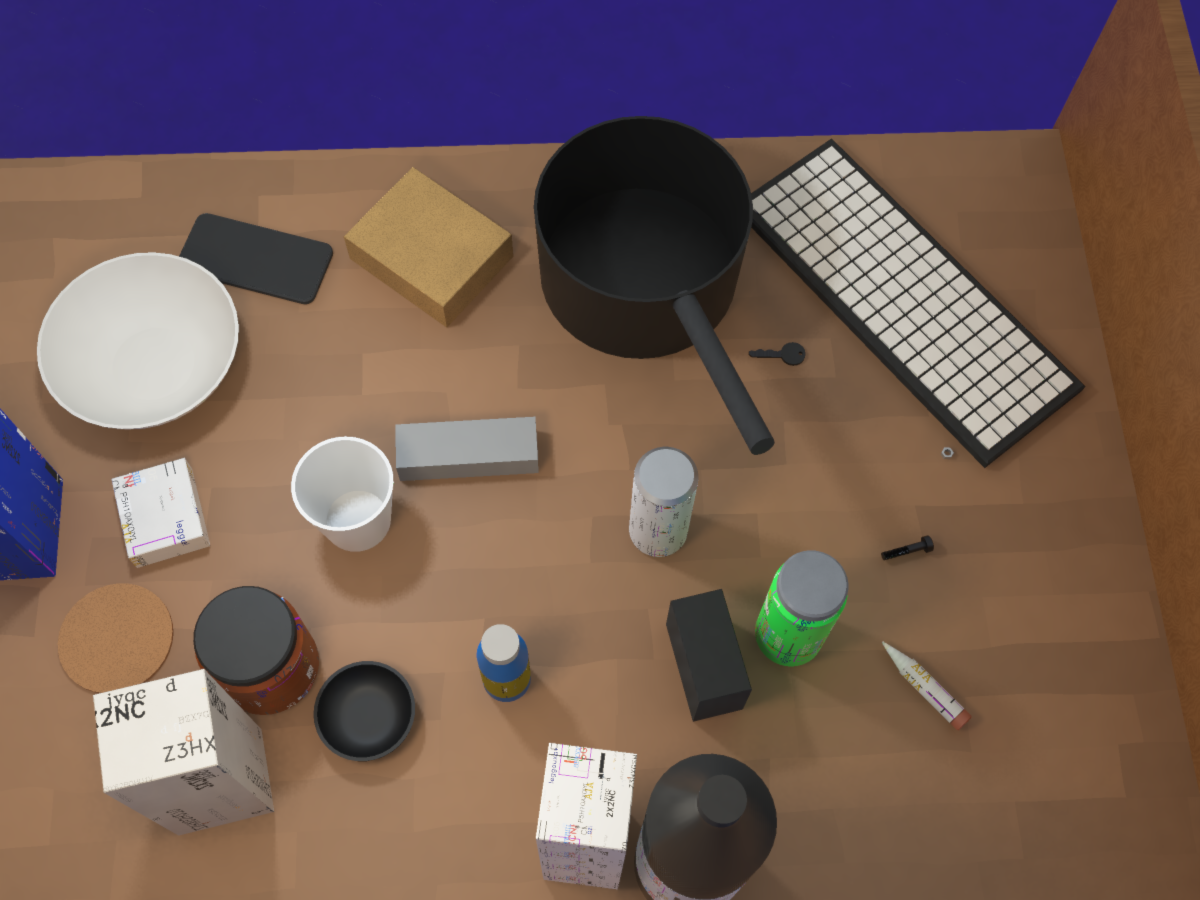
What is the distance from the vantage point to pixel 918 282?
1.368m

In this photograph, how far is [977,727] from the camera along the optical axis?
120.9cm

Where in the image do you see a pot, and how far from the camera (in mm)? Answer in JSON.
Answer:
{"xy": [648, 243], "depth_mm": 1394}

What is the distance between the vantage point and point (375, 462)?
1.227m

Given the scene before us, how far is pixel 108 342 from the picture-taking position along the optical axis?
133.9cm

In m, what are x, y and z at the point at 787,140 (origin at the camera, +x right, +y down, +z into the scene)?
(0.193, -0.319, 1.450)

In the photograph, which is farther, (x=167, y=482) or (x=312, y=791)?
(x=167, y=482)

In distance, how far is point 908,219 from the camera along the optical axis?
139.7cm

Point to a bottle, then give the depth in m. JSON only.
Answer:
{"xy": [504, 663], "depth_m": 1.119}

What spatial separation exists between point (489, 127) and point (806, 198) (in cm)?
110.1

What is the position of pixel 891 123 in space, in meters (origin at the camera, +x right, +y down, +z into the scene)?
(0.498, -0.558, 2.401)

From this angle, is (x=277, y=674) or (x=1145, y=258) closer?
(x=277, y=674)

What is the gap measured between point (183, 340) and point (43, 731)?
0.382 metres

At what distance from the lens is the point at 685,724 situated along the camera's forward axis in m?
1.206

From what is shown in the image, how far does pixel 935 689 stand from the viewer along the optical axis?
1204mm

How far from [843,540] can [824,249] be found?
297 millimetres

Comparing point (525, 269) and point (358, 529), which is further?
point (525, 269)

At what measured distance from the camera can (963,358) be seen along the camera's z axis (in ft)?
4.371

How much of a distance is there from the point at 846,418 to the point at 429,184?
46.2 centimetres
